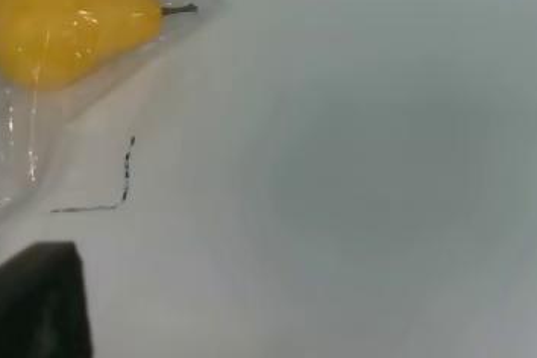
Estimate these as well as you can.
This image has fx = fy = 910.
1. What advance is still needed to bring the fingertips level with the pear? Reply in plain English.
The forward distance from the fingertips along the approach axis to the pear is 13.5 inches.
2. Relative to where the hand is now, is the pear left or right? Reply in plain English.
From the hand's current position, the pear is to the left.
